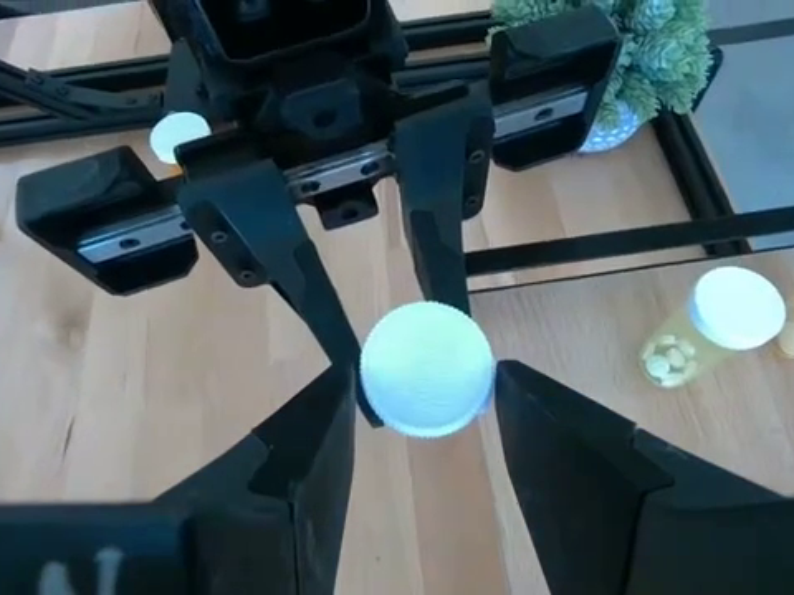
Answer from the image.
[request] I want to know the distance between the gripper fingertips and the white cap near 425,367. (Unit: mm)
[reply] 6
